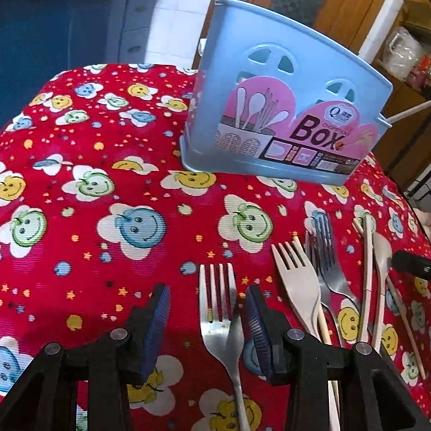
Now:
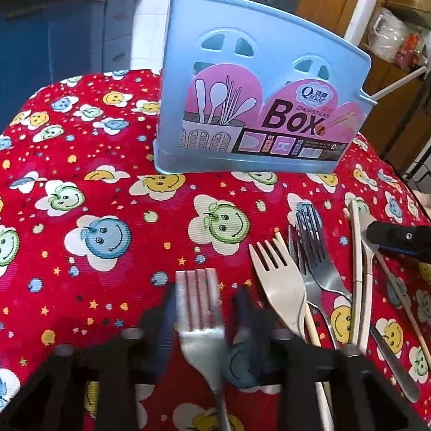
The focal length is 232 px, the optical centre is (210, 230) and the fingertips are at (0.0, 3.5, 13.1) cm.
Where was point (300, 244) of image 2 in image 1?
[315, 249]
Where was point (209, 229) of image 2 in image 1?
[237, 227]
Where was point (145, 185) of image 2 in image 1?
[177, 180]
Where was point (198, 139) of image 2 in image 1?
[230, 142]
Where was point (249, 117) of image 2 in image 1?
[279, 128]
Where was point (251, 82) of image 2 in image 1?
[287, 96]
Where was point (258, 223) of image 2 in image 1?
[279, 226]
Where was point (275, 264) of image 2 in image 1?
[295, 264]
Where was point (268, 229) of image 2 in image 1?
[288, 232]
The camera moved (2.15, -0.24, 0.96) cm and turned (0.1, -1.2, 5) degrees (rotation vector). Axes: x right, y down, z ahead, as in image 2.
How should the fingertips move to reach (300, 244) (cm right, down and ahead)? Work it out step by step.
Match in image 1: (315, 249)
Lens distortion: too large to triangulate
Depth by eye ≈ 15.4 cm
Right of the camera ≈ 6.4 cm
Down from the camera ≈ 1.0 cm
Offset = (right, down, depth) - fingertips = (6.4, 1.0, 15.4) - (0.0, 3.5, 13.1) = (6.4, -2.5, 2.3) cm
Would the fingertips close on that exact spot? no
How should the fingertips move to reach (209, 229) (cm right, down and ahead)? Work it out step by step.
Match in image 1: (237, 227)
Lens distortion: small
Without the rotation = (237, 227) rotated by (-0.1, 1.2, -5) degrees = (242, 225)
Parallax in x = 242 - 209 = 33 px
Pixels from centre = 242 - 210 = 32 px
Depth = (focal length * move right - pixels from centre * move ahead) / parallax = (232 * 2.15 - 32 * 0.96) / 33 = (498.8 - 30.72) / 33 = 468.08 / 33 = 14.2 cm
Right of the camera = (x - centre x) * depth / focal length = (209 - 210) * 14.2 / 232 = -0.1 cm
Down from the camera = (y - centre y) * depth / focal length = (229 - 230) * 14.2 / 232 = -0.1 cm
Offset = (right, down, depth) - fingertips = (-0.1, -0.1, 14.2) - (0.0, 3.5, 13.1) = (-0.1, -3.6, 1.1) cm
Would the fingertips close on that exact spot? no
